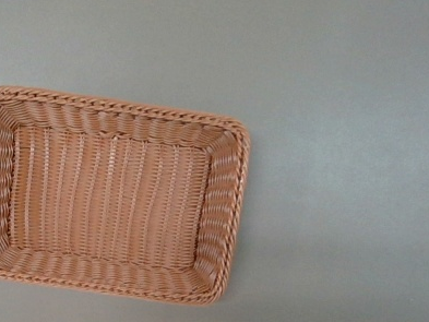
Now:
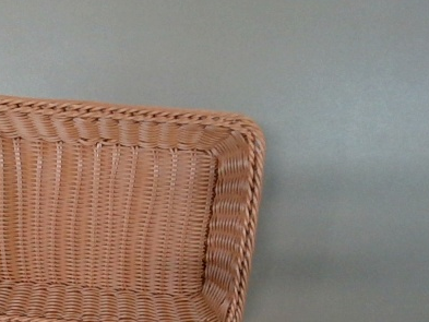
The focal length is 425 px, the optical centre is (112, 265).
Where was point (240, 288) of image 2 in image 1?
[226, 260]
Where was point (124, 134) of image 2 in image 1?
[138, 129]
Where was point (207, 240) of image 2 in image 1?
[200, 223]
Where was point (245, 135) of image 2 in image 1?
[234, 135]
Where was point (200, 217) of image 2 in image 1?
[195, 203]
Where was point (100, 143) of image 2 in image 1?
[117, 136]
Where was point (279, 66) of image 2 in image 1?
[263, 85]
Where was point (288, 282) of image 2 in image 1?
[265, 263]
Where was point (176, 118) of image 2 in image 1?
[181, 117]
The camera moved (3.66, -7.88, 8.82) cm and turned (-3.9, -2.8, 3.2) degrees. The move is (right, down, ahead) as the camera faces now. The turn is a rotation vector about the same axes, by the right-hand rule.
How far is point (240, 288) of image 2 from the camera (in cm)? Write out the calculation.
Same point in image 1: (226, 260)
Lens distortion: small
With the camera's turn undone = (226, 260) rotated by (3.9, 2.8, -3.2) degrees = (248, 224)
Parallax in y = 224 - 288 = -64 px
Pixels from centre = 224 - 265 = -41 px
Depth = (focal length * move down - pixels from centre * move ahead) / parallax = (425 * (-7.88) - (-41) * 8.82) / (-64) = (-3349 - (-361.62)) / (-64) = -2987.38 / (-64) = 46.7 cm
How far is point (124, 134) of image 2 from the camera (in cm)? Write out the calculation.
Same point in image 1: (138, 129)
Lens distortion: small
With the camera's turn undone = (138, 129) rotated by (3.9, 2.8, -3.2) degrees = (151, 94)
Parallax in y = 94 - 134 = -40 px
Pixels from centre = 94 - 265 = -171 px
Depth = (focal length * move down - pixels from centre * move ahead) / parallax = (425 * (-7.88) - (-171) * 8.82) / (-40) = (-3349 - (-1508.22)) / (-40) = -1840.78 / (-40) = 46.0 cm
